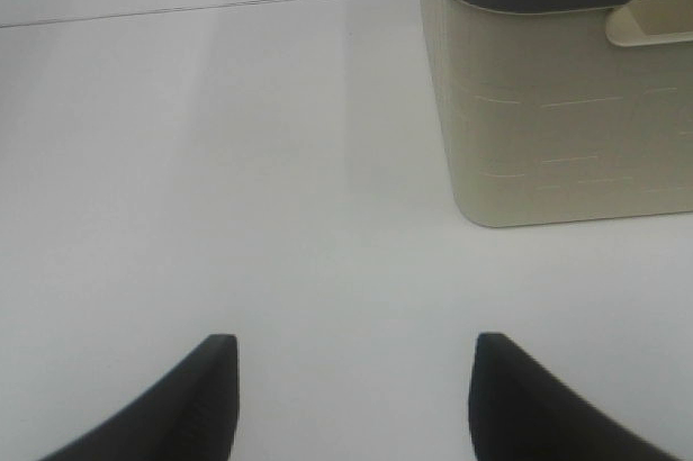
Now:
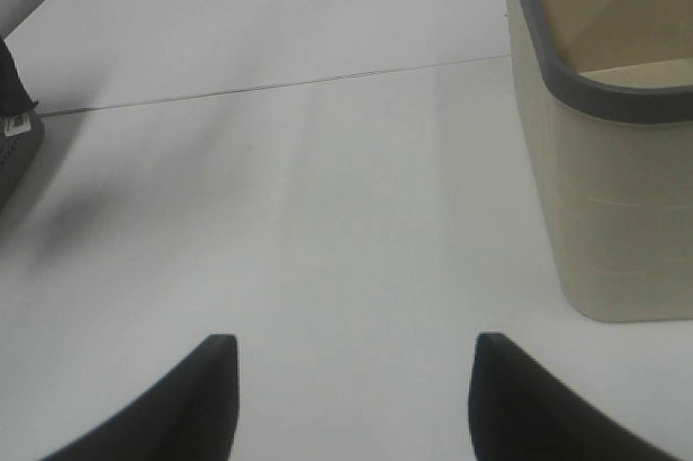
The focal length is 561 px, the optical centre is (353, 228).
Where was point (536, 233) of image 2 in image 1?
[435, 152]
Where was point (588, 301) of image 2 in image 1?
[478, 208]
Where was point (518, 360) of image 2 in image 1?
on the gripper
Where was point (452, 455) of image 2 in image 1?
[349, 348]
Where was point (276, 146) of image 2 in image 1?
[179, 68]
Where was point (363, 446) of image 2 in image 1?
[264, 345]
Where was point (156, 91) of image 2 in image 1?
[47, 10]
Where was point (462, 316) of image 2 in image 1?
[364, 227]
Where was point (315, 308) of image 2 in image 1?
[218, 223]
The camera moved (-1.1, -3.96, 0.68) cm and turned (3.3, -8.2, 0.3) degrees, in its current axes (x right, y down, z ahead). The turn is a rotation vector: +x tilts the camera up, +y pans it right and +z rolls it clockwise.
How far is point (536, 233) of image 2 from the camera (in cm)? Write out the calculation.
In image 1: (435, 152)
Lens distortion: small
Corrected for the turn = (435, 152) rotated by (-3.3, 8.2, -0.3) degrees = (518, 182)
Disparity in y = 182 − 233 = -51 px
Pixels from centre = 182 − 228 = -46 px
Depth = (focal length × move down − pixels from centre × move ahead) / disparity = (561 × (-3.96) − (-46) × 0.68) / (-51) = (-2221.56 − (-31.28)) / (-51) = -2190.28 / (-51) = 42.9 cm
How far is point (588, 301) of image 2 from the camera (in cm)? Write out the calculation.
In image 1: (478, 208)
Lens distortion: small
Corrected for the turn = (478, 208) rotated by (-3.3, 8.2, -0.3) degrees = (566, 239)
Disparity in y = 239 − 301 = -62 px
Pixels from centre = 239 − 228 = 11 px
Depth = (focal length × move down − pixels from centre × move ahead) / disparity = (561 × (-3.96) − 11 × 0.68) / (-62) = (-2221.56 − 7.48) / (-62) = -2229.04 / (-62) = 36.0 cm
